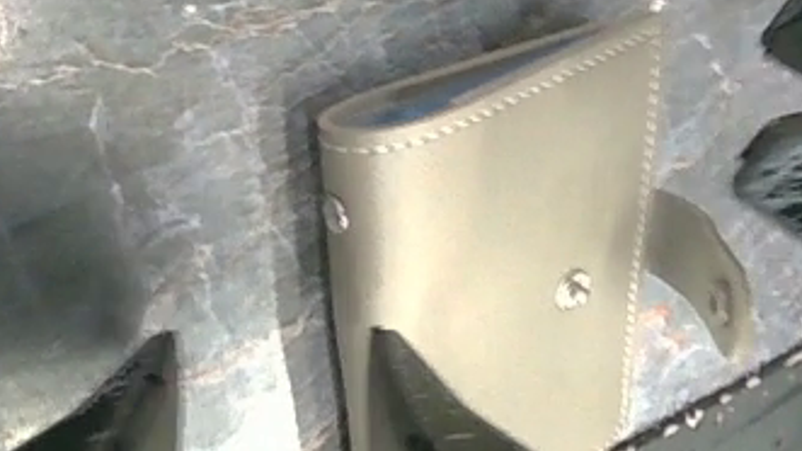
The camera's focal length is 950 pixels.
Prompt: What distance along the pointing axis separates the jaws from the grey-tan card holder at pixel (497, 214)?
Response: Around 2.9 cm.

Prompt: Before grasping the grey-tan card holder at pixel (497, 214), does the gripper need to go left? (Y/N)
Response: N.

